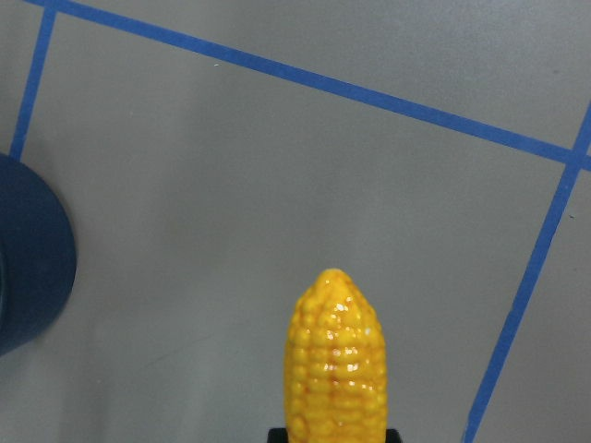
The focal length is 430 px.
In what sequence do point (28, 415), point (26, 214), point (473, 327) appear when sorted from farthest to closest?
1. point (28, 415)
2. point (473, 327)
3. point (26, 214)

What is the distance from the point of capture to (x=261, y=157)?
312 mm

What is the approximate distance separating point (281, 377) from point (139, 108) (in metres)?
0.230

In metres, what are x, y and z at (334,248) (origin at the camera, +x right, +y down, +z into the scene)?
(0.029, 0.021, 0.314)

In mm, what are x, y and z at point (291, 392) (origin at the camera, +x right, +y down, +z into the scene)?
(-1, 57, 140)

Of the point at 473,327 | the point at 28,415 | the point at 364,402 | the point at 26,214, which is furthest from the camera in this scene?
the point at 28,415

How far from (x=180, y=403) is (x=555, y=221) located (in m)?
0.311

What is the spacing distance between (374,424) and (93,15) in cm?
33.1

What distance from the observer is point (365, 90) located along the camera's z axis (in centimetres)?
30.0

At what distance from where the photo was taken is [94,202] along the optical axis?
328 mm

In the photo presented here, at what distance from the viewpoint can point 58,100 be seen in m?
0.323

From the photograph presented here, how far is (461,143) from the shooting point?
0.979 ft

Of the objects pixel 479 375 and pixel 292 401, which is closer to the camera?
pixel 292 401

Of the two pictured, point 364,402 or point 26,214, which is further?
point 26,214

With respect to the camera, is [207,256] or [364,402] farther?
[207,256]

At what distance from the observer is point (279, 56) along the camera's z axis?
304 millimetres

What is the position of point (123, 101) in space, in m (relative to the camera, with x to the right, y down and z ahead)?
(-0.129, -0.088, 0.318)

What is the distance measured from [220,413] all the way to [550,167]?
30.4cm

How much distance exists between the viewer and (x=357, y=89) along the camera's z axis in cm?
30.1

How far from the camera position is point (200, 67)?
31.0 centimetres

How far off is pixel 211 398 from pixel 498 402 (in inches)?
8.54

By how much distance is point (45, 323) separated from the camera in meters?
0.319

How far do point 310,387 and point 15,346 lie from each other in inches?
10.06
